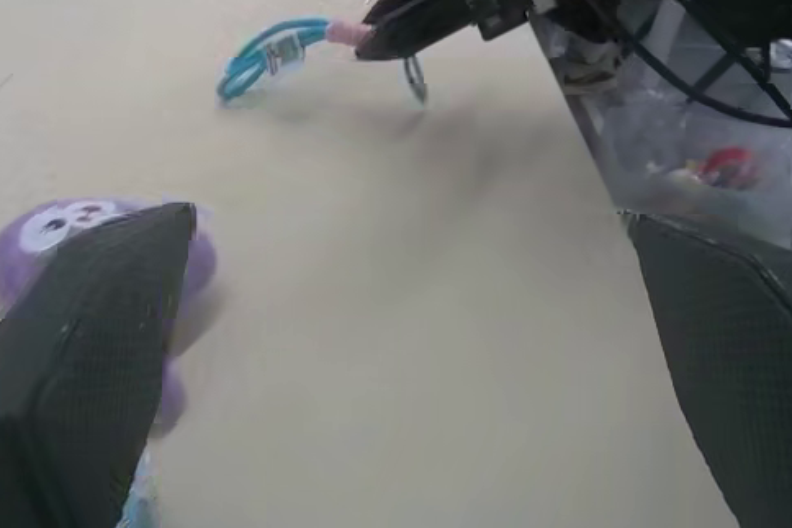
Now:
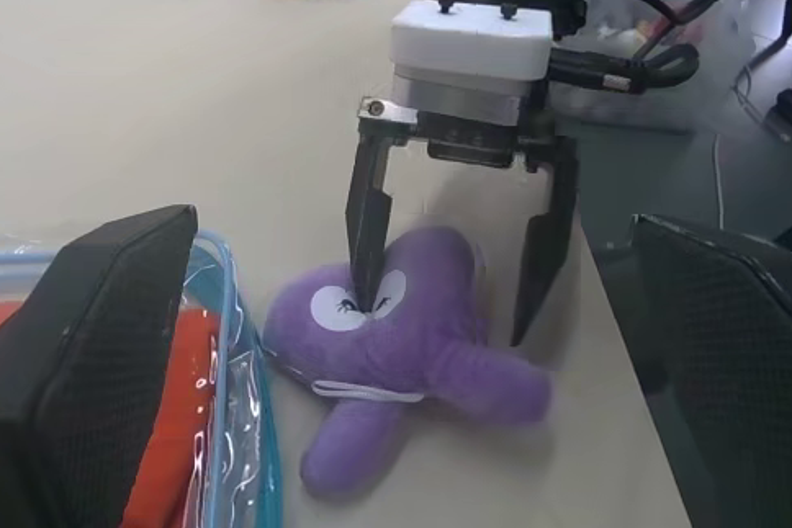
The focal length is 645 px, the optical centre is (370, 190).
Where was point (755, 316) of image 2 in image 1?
on the gripper
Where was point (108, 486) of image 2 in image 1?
on the gripper
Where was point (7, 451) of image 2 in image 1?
on the gripper
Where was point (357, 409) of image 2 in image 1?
out of view
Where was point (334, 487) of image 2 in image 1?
out of view
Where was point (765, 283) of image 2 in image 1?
on the gripper
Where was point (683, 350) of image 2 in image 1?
on the gripper
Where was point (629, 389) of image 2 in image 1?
out of view
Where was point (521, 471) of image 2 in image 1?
out of view
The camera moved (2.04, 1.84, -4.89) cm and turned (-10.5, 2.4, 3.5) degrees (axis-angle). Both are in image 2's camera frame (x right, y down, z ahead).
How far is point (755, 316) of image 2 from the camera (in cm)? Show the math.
In image 1: it moves with the camera, so can't triangulate
Depth ~ 7.2 cm
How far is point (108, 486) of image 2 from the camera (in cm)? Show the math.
In image 1: it moves with the camera, so can't triangulate
Depth ~ 6.9 cm
